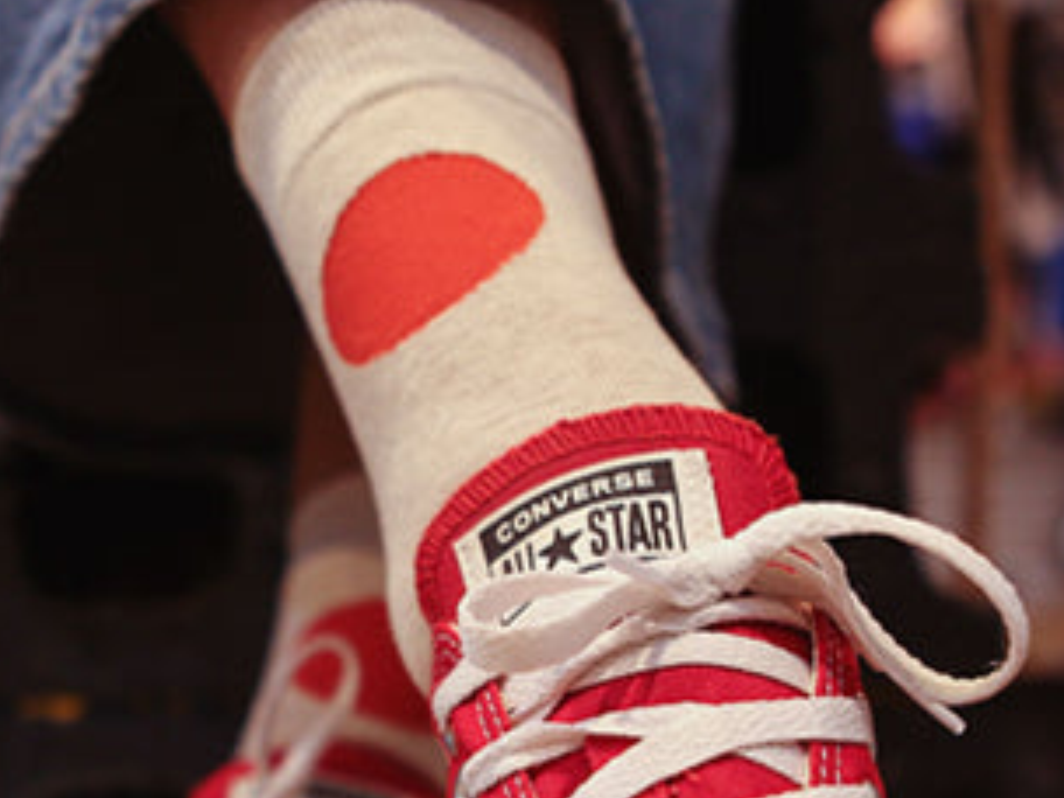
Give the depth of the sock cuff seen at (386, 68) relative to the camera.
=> Roughly 52.0 cm from the viewpoint.
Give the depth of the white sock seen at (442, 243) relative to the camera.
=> Roughly 50.8 cm from the viewpoint.
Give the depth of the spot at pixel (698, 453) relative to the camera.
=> Roughly 47.5 cm from the viewpoint.
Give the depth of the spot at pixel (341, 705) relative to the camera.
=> Roughly 62.4 cm from the viewpoint.
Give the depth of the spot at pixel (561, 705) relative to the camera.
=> Roughly 46.8 cm from the viewpoint.
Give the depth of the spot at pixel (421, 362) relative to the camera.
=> Roughly 50.5 cm from the viewpoint.
